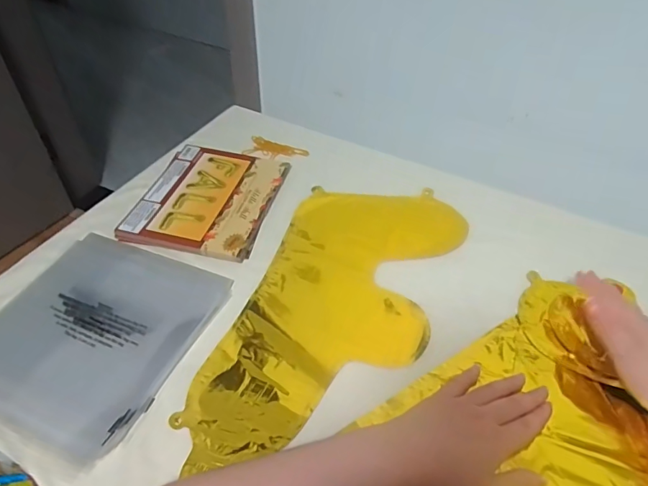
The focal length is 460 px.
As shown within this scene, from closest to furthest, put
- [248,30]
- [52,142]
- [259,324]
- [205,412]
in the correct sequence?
1. [205,412]
2. [259,324]
3. [248,30]
4. [52,142]

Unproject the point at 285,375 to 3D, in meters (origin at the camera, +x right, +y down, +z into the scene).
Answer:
(-0.037, 0.129, 0.453)

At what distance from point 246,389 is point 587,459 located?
0.311 m

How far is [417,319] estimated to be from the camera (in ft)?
1.606

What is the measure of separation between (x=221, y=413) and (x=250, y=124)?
50.1cm

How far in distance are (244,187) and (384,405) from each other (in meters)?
0.354

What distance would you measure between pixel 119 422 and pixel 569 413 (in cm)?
41.1

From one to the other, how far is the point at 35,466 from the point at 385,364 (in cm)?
31.6

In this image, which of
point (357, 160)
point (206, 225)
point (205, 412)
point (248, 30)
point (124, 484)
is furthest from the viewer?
point (248, 30)

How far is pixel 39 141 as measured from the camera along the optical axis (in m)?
1.671

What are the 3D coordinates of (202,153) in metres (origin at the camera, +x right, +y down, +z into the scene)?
(-0.183, -0.135, 0.700)

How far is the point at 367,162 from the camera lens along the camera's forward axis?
764 millimetres

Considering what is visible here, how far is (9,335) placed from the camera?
482 mm

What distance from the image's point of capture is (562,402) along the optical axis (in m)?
0.437

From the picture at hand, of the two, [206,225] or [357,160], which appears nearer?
[206,225]

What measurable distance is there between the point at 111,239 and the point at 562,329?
53.6 centimetres

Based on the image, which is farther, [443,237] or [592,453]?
[443,237]

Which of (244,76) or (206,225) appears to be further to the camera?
(244,76)

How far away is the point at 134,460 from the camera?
39.6 centimetres

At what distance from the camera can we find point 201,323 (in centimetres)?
49.0

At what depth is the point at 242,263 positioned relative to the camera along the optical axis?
1.811 feet

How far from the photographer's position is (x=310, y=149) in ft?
2.413

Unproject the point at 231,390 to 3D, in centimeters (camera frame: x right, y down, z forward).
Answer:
(-8.8, 14.0, 44.1)
